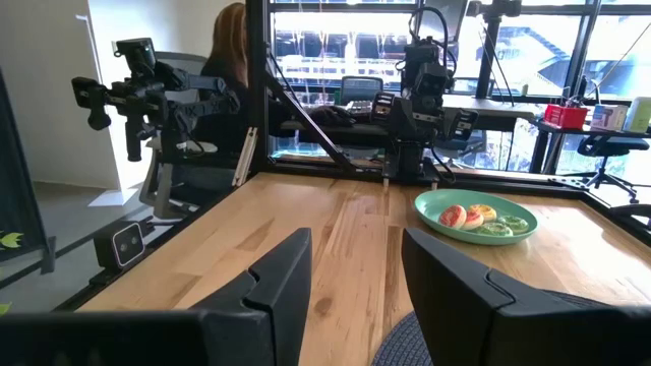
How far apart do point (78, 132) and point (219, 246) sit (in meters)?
3.042

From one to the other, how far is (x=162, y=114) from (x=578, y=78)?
12.338 ft

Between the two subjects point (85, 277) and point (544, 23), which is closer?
point (85, 277)

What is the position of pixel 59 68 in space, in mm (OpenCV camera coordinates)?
(-2112, -900, 2560)

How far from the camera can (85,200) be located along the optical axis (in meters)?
2.789

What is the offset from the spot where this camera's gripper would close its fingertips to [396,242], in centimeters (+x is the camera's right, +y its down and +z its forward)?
(8.8, 7.0, 40.2)

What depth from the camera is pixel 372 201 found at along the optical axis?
66.2 centimetres

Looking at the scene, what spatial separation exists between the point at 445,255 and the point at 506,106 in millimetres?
1226

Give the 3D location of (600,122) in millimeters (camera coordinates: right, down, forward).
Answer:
(1735, -402, 2133)

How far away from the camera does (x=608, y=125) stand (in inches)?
82.97

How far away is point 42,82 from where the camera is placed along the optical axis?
2.615 meters

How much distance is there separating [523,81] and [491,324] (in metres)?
3.927

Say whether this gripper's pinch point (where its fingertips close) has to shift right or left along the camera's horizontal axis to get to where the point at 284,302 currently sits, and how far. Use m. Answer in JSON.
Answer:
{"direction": "left", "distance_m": 0.020}

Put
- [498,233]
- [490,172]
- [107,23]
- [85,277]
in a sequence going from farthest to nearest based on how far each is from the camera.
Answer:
[107,23] → [85,277] → [490,172] → [498,233]

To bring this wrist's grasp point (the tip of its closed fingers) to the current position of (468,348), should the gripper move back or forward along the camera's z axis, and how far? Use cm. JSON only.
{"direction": "back", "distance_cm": 4.1}

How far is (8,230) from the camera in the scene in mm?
1765

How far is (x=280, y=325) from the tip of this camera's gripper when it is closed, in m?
0.049

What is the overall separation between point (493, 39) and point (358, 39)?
228.3 cm

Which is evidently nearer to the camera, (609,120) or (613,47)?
(609,120)

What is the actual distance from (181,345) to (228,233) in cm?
50.2

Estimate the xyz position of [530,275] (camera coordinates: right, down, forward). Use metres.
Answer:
(0.263, 0.120, 0.438)

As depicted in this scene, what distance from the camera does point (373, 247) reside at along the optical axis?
1.624 feet

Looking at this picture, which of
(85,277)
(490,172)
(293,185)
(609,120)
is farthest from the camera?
(609,120)

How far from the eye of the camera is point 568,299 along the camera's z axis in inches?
15.33

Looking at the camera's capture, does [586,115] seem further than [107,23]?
No

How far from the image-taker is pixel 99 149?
2.801 meters

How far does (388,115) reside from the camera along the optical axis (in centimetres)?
59.4
